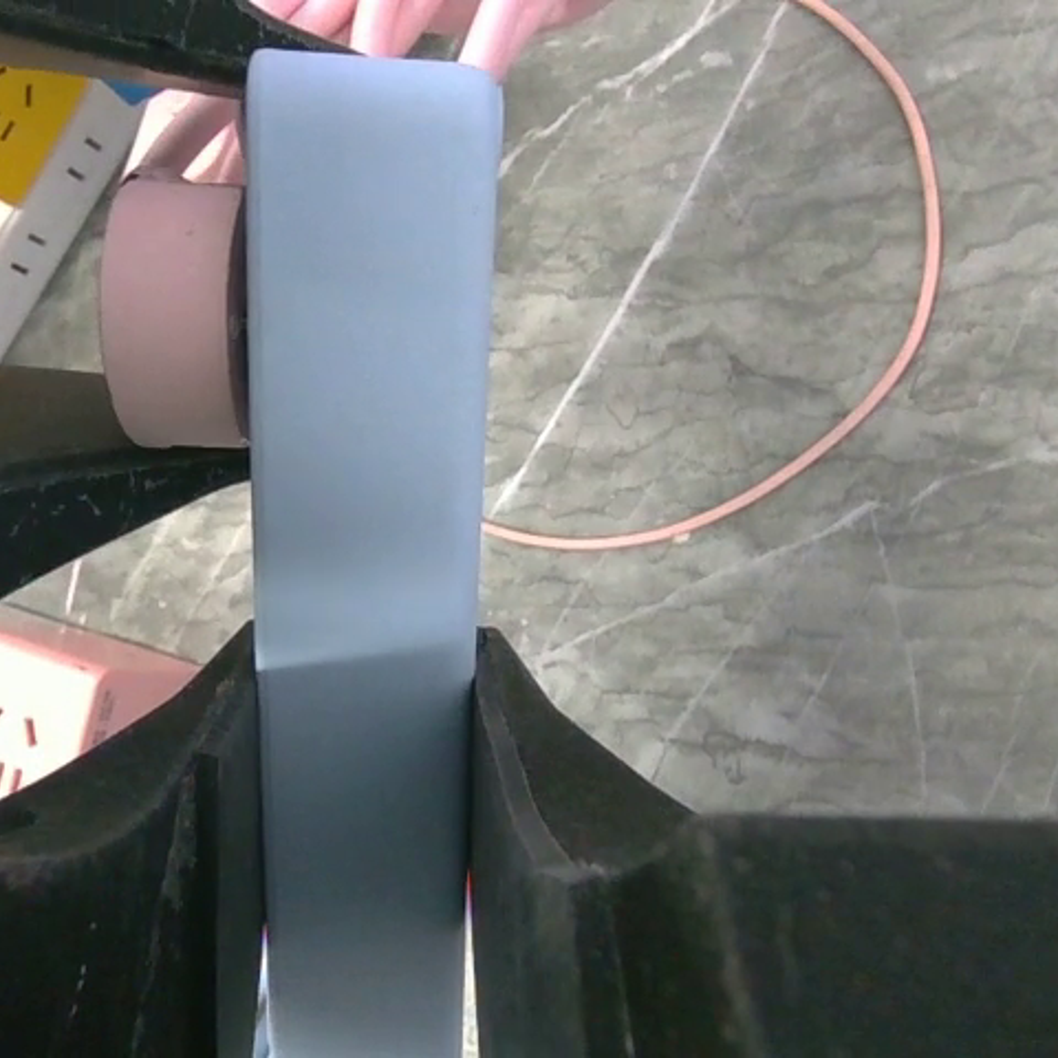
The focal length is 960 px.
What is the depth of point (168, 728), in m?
0.099
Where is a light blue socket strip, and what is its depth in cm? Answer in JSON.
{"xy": [373, 131], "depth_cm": 10.0}
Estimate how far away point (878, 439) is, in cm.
23.2
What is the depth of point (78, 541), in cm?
12.5
